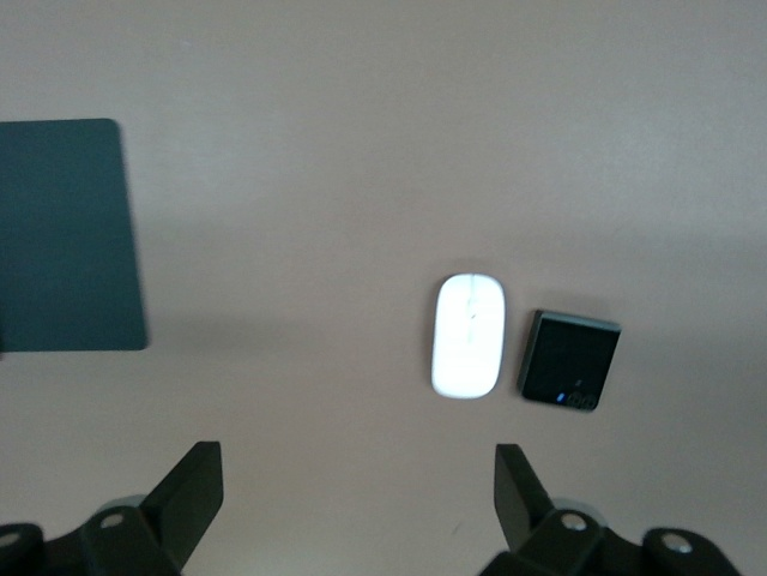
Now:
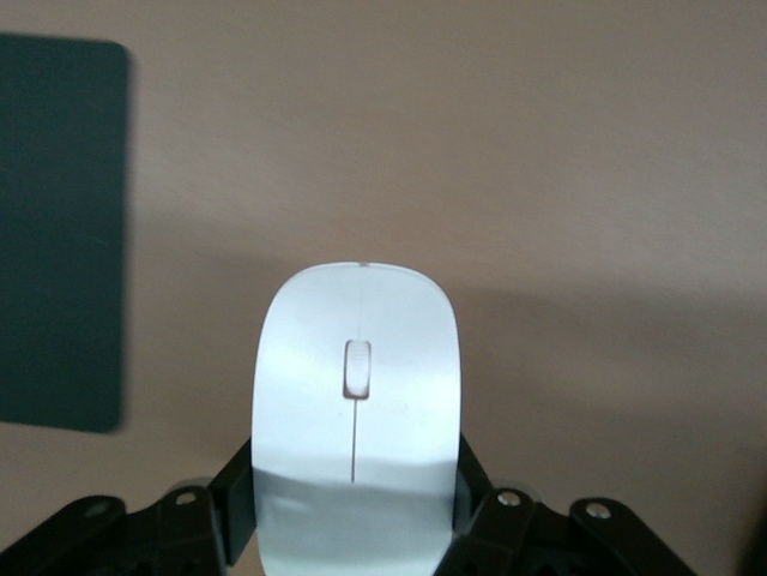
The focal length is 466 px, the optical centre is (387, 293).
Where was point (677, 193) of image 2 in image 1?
[445, 169]
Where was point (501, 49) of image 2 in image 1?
[332, 98]
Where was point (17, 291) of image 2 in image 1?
[77, 274]
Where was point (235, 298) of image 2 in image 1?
[203, 262]
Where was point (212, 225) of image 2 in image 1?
[183, 221]
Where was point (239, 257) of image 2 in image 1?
[202, 238]
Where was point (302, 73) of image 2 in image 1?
[221, 126]
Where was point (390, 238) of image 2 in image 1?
[286, 216]
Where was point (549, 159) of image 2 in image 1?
[369, 158]
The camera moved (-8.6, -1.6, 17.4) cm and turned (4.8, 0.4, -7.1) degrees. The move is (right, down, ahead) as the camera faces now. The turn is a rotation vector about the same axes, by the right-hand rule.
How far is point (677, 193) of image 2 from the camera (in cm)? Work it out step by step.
Same point in image 1: (445, 169)
Lens distortion: small
Without the rotation = (445, 169) rotated by (-4.8, -0.4, 7.1) degrees = (453, 218)
Disparity in x = 453 - 677 = -224 px
Pixels from centre = 453 - 387 = 66 px
Depth = (focal length × move right - pixels from centre × move ahead) / disparity = (466 × (-8.6) - 66 × 17.4) / (-224) = (-4007.6 - 1148.4) / (-224) = -5156 / (-224) = 23.0 cm
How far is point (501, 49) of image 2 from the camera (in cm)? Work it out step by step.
Same point in image 1: (332, 98)
Lens distortion: small
Without the rotation = (332, 98) rotated by (-4.8, -0.4, 7.1) degrees = (352, 137)
Disparity in x = 352 - 501 = -149 px
Pixels from centre = 352 - 387 = -35 px
Depth = (focal length × move right - pixels from centre × move ahead) / disparity = (466 × (-8.6) - (-35) × 17.4) / (-149) = (-4007.6 - (-609)) / (-149) = -3398.6 / (-149) = 22.8 cm
